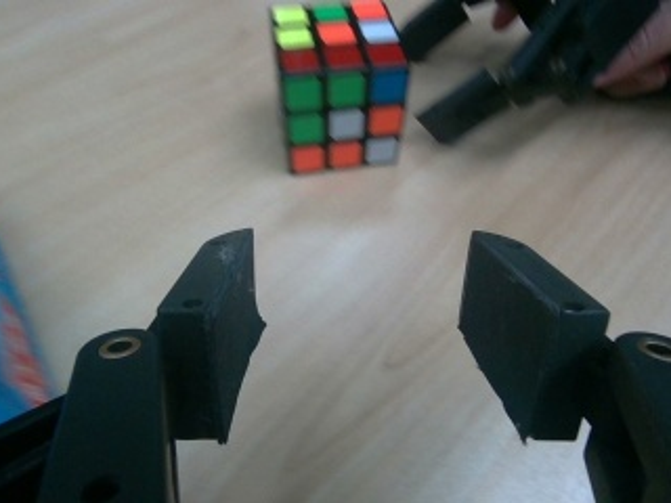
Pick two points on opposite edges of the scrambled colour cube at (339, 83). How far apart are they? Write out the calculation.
True size ≈ 5.5 cm
Edge pixels: (278, 90), (408, 77)
Apparent size = √((408 - 278)² + (90 - 77)²) = 131 px
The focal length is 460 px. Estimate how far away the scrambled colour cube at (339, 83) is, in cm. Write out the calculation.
Depth = focal length · true size / apparent size = 460 · 5.5 / 131 = 19.3 cm
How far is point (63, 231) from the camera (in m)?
0.210
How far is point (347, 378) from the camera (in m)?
0.169
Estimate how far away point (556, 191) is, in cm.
22.2
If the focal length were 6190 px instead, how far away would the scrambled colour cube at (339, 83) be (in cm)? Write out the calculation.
Depth = focal length · true size / apparent size = 6190 · 5.5 / 131 = 259.9 cm
